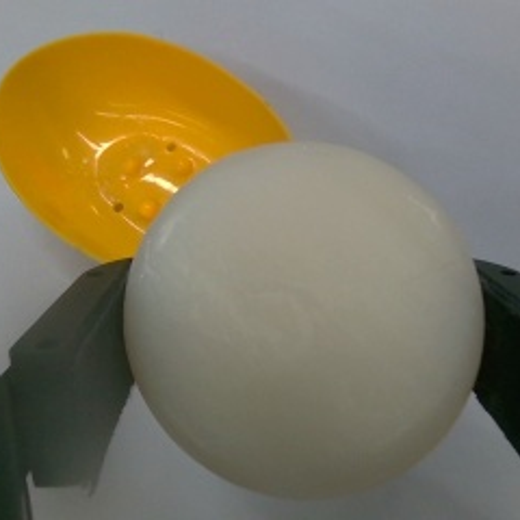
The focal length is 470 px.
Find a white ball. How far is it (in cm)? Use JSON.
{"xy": [304, 295], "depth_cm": 7.4}
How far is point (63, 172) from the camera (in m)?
0.182
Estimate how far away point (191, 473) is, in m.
0.173
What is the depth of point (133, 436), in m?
0.180
